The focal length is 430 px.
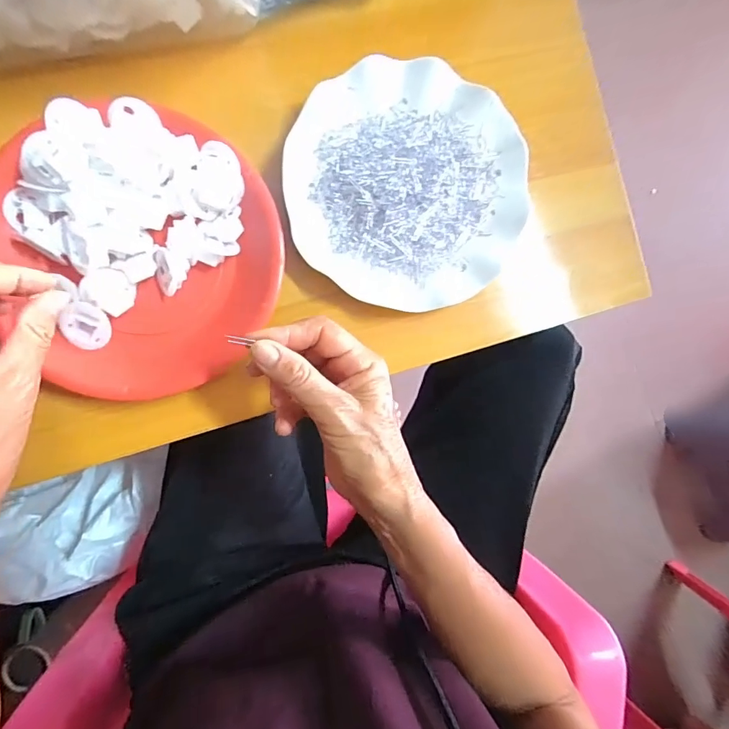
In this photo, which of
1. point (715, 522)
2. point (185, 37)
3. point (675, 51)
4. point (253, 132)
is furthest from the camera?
point (675, 51)

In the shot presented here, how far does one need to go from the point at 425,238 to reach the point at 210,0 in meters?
0.215

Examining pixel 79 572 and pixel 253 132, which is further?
pixel 79 572

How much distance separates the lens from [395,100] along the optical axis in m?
0.326

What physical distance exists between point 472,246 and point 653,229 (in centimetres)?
132.6

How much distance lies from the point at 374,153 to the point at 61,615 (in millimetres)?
712

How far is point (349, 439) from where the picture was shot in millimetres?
242

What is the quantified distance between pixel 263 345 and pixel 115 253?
139 millimetres

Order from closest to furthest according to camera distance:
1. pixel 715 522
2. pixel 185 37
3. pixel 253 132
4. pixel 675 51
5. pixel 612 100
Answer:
pixel 185 37 < pixel 253 132 < pixel 715 522 < pixel 675 51 < pixel 612 100

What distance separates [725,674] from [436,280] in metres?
1.195

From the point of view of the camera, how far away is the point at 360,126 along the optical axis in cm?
31.8

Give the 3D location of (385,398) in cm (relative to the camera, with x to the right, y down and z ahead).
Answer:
(1.3, 2.1, 25.9)

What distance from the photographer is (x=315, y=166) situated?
313 mm

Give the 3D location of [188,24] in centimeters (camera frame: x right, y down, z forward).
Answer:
(-12.1, -23.4, 29.4)

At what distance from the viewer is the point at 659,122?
126.2cm

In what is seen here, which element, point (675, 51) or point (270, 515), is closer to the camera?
point (270, 515)

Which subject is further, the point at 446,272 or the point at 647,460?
the point at 647,460

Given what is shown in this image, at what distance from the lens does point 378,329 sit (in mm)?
330

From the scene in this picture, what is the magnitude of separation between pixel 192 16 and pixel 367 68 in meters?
0.123

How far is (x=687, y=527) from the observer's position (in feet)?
3.071

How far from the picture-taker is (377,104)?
324 mm

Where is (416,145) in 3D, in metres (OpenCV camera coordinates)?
(0.038, -0.162, 0.316)

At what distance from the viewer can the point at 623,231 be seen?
362 mm
